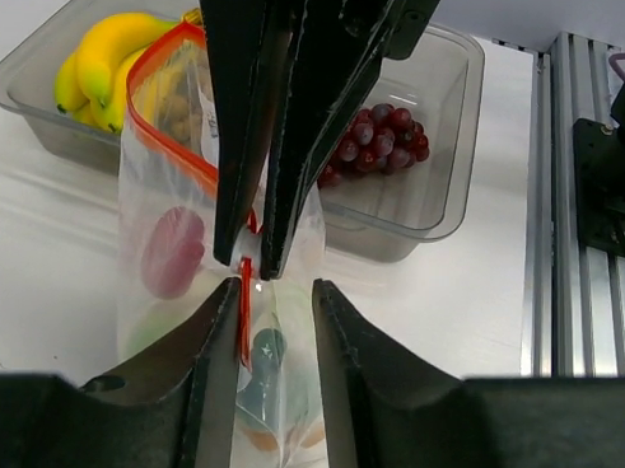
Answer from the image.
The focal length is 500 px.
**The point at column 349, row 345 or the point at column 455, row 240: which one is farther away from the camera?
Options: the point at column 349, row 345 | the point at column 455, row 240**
the point at column 455, row 240

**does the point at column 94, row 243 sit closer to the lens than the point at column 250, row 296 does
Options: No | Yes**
No

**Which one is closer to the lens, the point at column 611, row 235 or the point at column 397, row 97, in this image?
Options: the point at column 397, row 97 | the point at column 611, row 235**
the point at column 611, row 235

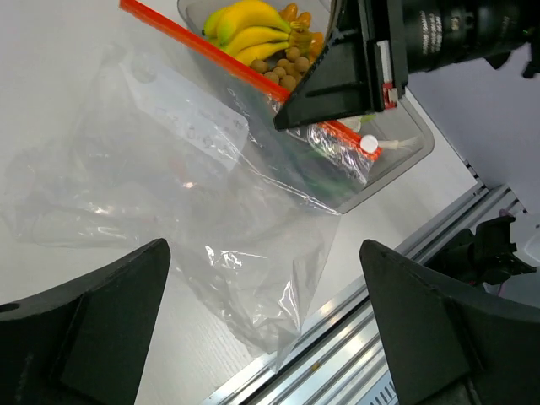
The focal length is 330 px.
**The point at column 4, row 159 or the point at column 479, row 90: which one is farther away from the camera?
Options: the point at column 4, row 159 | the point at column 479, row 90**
the point at column 479, row 90

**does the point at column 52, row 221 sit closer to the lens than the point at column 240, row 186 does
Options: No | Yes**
Yes

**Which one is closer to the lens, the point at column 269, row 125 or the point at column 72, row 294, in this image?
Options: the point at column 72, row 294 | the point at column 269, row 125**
the point at column 72, row 294

